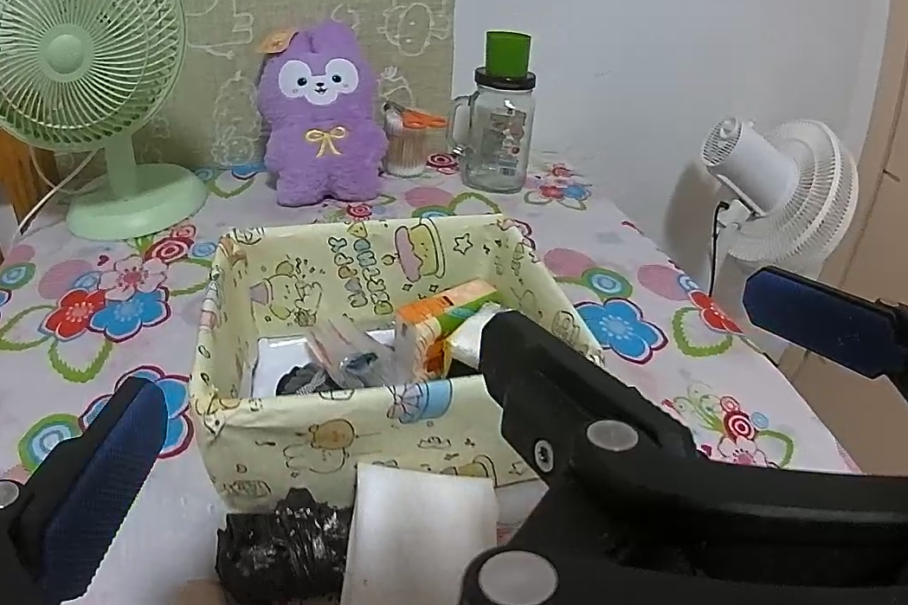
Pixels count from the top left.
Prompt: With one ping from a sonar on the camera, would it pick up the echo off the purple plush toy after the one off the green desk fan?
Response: yes

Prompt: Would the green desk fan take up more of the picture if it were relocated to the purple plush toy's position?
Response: no

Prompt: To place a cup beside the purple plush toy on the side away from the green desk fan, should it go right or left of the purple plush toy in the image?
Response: right

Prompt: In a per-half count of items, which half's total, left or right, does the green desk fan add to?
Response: left

